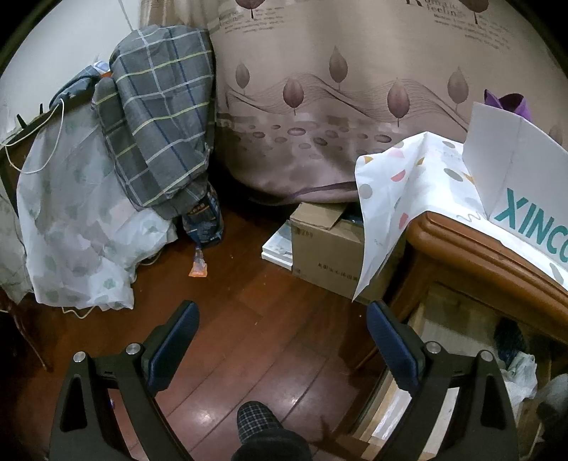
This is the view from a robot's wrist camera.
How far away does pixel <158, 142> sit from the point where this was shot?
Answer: 21.1 in
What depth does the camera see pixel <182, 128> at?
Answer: 25.2 in
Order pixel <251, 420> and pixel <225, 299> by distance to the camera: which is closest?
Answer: Pixel <251, 420>
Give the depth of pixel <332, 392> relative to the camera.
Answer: 17.4 in
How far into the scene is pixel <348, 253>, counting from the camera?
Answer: 20.7 in
